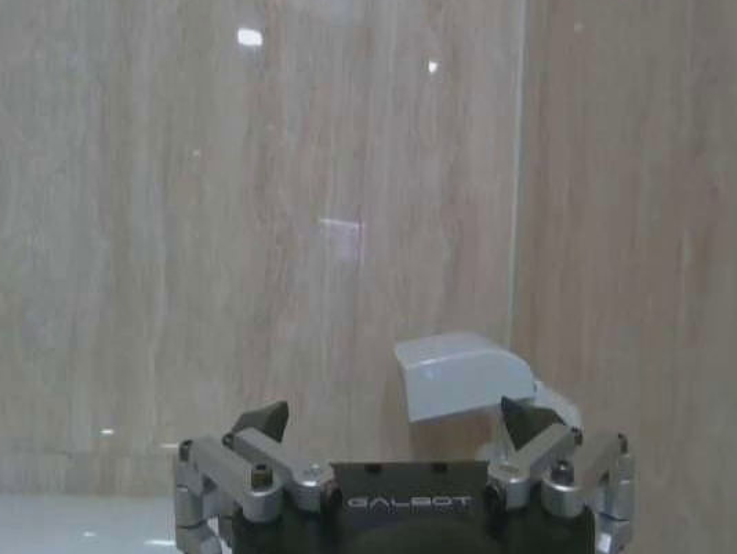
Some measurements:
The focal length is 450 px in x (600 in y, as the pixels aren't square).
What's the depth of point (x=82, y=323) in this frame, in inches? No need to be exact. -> 16 in.
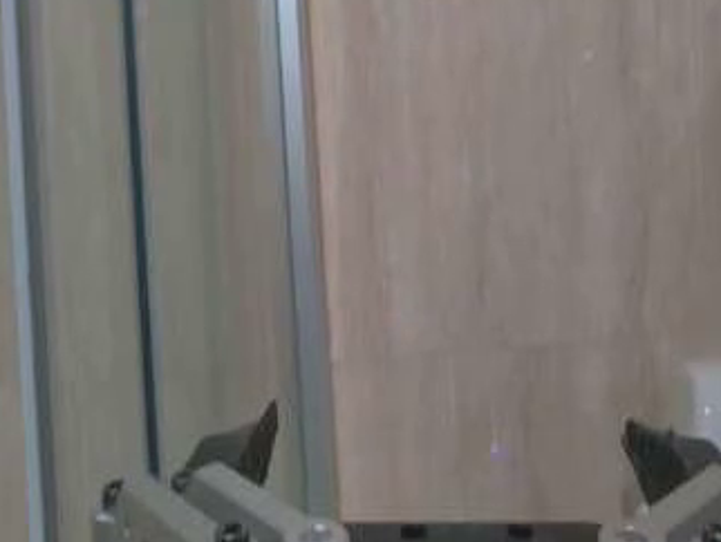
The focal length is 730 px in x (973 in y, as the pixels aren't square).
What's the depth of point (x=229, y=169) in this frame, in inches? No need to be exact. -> 26 in.
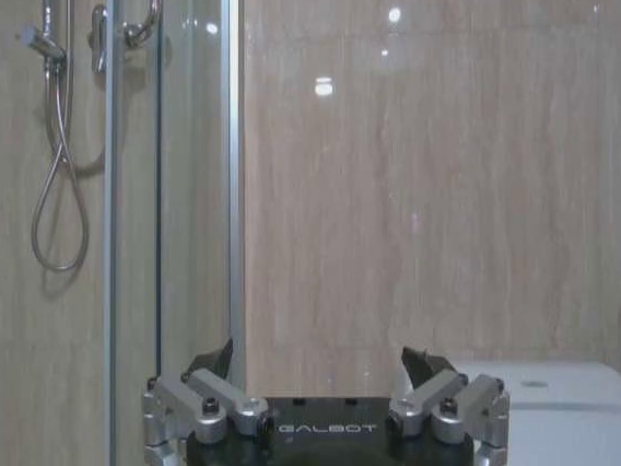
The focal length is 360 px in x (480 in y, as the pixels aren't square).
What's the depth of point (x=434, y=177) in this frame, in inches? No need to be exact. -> 33 in.
